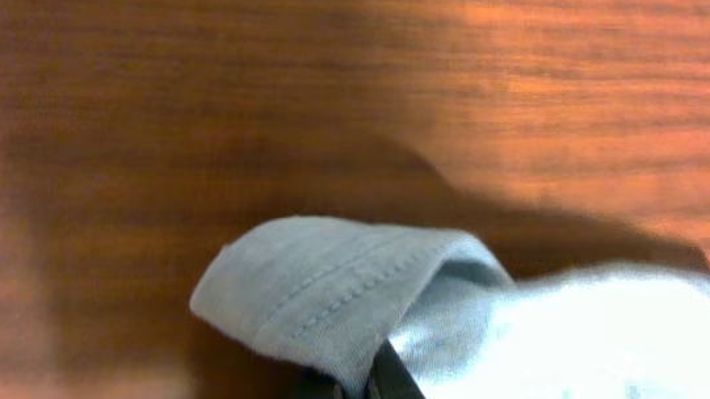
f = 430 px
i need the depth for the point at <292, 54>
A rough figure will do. 10 cm.
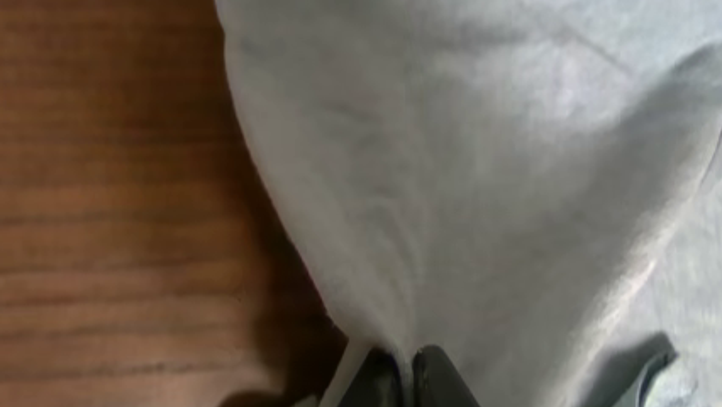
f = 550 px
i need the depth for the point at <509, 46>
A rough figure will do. 18 cm.
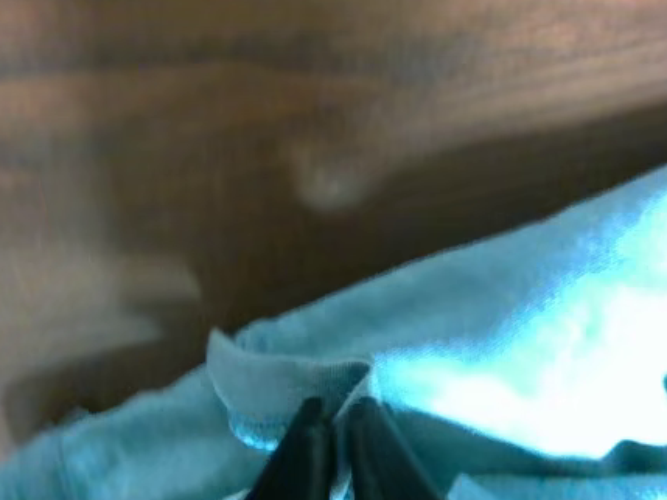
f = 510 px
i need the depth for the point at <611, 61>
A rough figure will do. 12 cm.
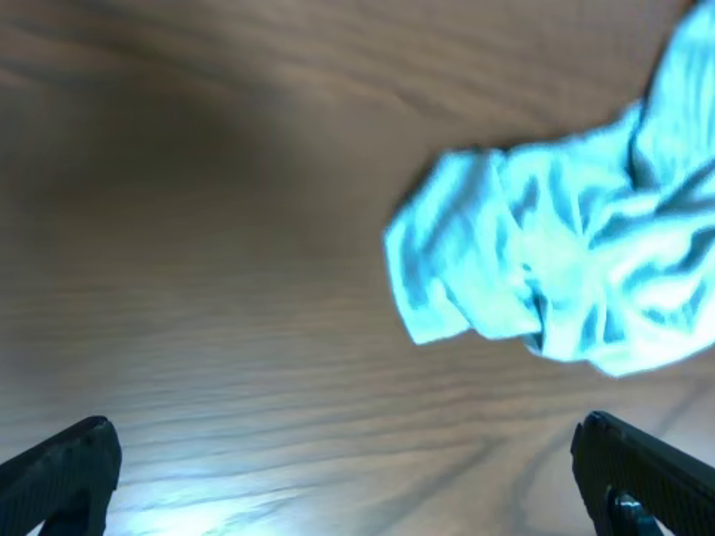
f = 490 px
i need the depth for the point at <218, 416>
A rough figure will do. 20 cm.
